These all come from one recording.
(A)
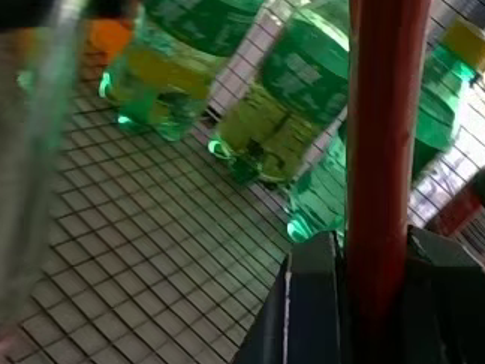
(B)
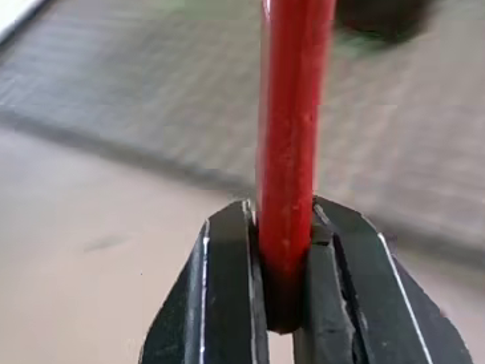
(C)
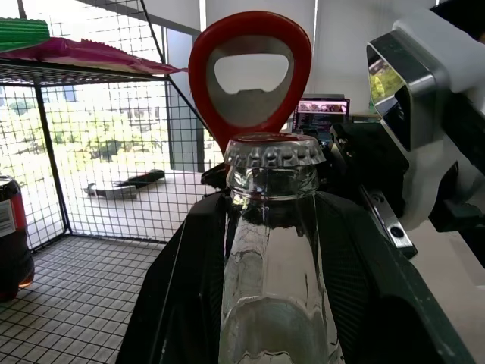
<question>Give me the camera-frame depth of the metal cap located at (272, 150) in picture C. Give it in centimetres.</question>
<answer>8.7</answer>
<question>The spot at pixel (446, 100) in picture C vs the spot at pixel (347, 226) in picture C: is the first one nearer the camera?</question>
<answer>no</answer>
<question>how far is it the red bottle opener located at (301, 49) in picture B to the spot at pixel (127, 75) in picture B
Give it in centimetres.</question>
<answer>26.0</answer>
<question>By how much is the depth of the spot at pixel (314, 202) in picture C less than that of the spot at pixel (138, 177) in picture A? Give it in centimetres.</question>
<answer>23.5</answer>
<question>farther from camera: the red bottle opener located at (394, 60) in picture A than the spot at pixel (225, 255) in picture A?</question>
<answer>no</answer>
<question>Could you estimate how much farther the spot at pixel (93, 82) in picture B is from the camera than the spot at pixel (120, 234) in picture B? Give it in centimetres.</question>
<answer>8.2</answer>
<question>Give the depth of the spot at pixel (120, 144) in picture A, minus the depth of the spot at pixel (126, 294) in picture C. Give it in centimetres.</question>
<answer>6.0</answer>
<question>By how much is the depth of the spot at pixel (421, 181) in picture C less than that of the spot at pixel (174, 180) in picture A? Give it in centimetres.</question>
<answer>21.0</answer>
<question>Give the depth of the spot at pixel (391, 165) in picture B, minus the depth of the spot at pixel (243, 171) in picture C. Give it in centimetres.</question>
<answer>12.1</answer>
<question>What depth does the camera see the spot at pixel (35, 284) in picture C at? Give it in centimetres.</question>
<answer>30.5</answer>
